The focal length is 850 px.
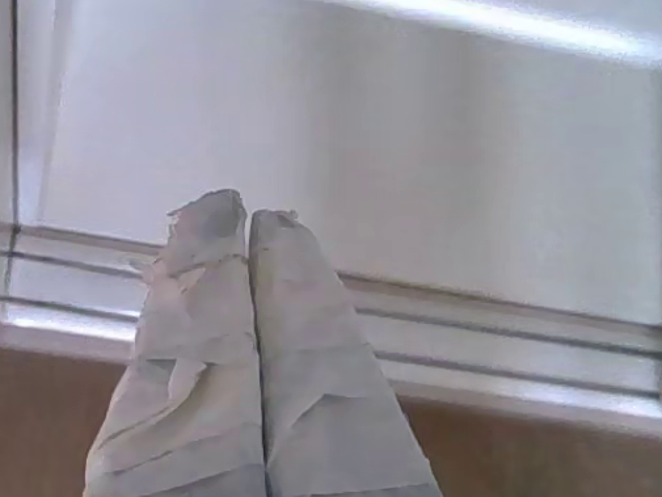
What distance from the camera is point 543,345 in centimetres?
91.2

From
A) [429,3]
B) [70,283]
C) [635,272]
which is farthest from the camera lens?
[635,272]

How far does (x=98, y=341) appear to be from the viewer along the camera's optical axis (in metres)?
0.764

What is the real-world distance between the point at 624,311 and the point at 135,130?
0.536 metres

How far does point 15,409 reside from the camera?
0.773 meters

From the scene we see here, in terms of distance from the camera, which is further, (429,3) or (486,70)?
(486,70)

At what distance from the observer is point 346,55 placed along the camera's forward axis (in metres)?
0.921

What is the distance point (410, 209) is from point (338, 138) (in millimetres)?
102

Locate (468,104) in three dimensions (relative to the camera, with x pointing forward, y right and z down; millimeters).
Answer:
(956, 140, -153)

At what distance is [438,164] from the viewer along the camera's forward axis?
3.030 feet

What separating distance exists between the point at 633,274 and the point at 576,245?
0.069 m

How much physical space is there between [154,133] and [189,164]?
0.153 ft

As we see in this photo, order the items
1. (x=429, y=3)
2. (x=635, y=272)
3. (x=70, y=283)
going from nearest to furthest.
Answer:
(x=429, y=3) → (x=70, y=283) → (x=635, y=272)

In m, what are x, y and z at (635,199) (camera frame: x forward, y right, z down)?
(0.996, 0.317, -0.051)

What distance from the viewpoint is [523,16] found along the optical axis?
1.288 feet

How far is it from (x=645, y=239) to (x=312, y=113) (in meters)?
0.383

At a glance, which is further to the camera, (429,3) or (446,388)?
(446,388)

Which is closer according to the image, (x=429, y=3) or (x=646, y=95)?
(x=429, y=3)

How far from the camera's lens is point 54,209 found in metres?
0.766

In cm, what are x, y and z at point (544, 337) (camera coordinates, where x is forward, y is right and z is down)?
(91.5, 20.8, 9.0)

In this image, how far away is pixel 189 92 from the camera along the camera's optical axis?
2.774 feet

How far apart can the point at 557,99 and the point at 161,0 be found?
1.460 feet

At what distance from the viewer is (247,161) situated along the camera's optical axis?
848 millimetres
